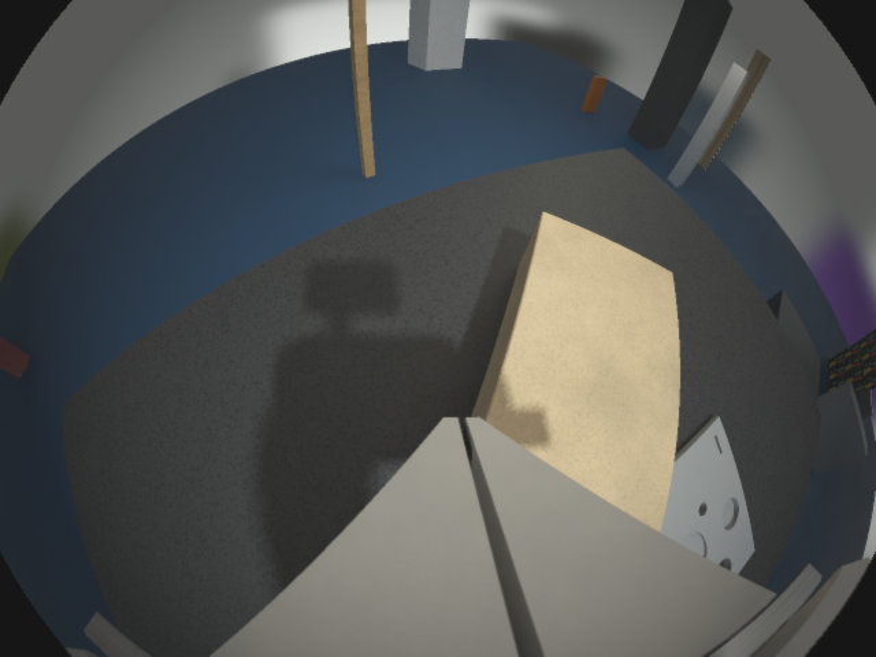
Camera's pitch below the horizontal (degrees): 63°
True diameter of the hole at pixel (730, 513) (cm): 3.1 centimetres
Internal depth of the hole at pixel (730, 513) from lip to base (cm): 0.6 centimetres
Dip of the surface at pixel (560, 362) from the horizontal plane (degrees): 0°
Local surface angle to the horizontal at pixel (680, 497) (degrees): 0°
